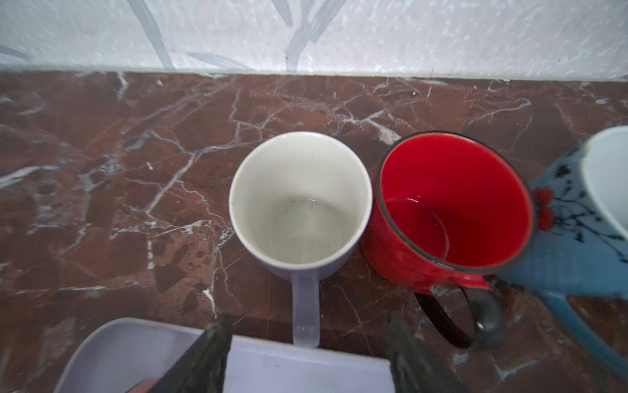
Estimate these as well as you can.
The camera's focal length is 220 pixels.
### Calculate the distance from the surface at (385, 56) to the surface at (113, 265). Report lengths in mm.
403

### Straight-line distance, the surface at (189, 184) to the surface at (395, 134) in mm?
241

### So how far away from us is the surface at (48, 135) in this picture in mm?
286

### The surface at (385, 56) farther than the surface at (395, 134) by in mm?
60

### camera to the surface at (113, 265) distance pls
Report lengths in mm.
207

